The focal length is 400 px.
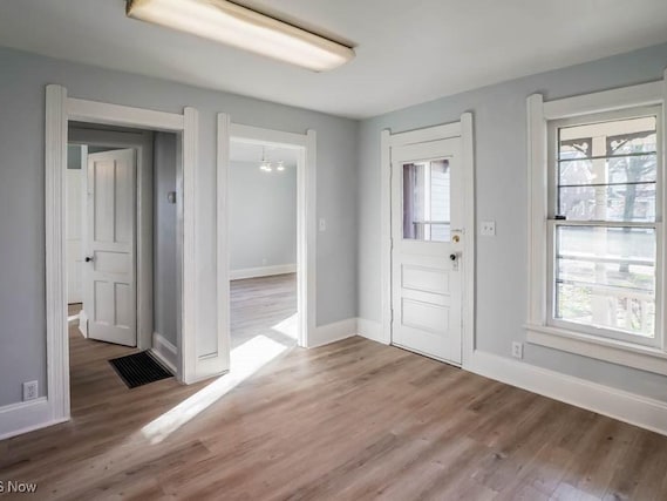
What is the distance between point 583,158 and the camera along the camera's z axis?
2.81 m

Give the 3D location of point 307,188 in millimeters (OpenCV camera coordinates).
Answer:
(-258, -631, 4062)

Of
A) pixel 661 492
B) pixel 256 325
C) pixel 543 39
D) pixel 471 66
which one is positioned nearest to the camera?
pixel 661 492

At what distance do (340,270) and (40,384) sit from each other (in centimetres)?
272

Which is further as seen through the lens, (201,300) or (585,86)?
(201,300)

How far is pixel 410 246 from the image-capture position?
156 inches

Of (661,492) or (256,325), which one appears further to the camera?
(256,325)

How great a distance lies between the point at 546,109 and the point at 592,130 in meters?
0.35

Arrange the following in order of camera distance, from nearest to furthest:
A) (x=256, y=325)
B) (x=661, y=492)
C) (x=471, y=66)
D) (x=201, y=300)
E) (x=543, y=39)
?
(x=661, y=492) < (x=543, y=39) < (x=471, y=66) < (x=201, y=300) < (x=256, y=325)

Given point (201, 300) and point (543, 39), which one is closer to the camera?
point (543, 39)

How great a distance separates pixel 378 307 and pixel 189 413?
7.27 ft

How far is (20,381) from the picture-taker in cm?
261

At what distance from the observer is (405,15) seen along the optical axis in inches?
82.7

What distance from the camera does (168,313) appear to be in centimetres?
381

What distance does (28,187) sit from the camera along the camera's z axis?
2594mm

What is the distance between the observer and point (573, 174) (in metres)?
2.87

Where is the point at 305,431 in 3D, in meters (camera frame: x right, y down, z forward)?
(-0.18, 1.16, 2.57)

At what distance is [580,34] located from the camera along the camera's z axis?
2.29 m

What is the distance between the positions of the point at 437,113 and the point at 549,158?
1.11 meters

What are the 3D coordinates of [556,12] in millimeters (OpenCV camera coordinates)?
(1164, -1243, 2045)

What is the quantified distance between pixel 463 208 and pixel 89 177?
4.07 m

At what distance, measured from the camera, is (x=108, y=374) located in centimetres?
353

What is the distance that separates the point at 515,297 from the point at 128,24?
3.16 metres
